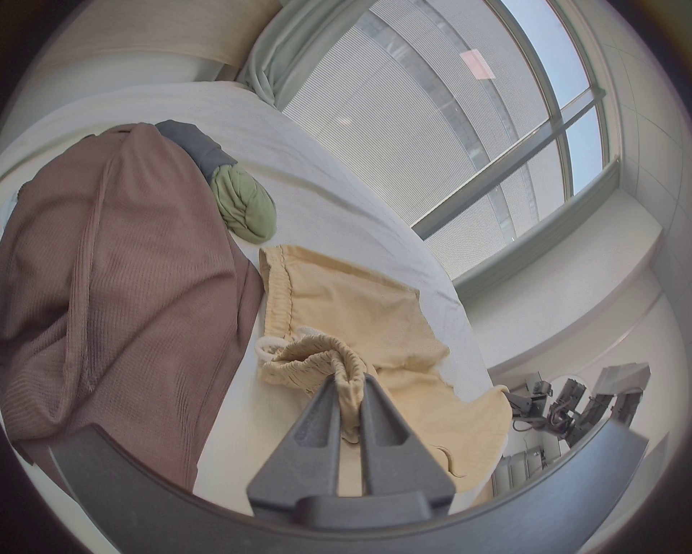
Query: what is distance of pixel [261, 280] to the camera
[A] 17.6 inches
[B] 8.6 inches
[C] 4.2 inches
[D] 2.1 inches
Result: [B]
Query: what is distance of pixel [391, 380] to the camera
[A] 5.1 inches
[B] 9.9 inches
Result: [B]
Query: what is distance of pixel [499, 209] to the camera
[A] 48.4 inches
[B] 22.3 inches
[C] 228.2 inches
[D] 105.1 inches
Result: [A]
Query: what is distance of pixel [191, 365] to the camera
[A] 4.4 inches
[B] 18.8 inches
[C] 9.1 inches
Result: [A]
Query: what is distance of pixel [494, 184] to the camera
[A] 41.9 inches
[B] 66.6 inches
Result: [A]
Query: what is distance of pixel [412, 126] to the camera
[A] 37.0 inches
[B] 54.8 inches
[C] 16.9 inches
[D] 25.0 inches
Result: [A]
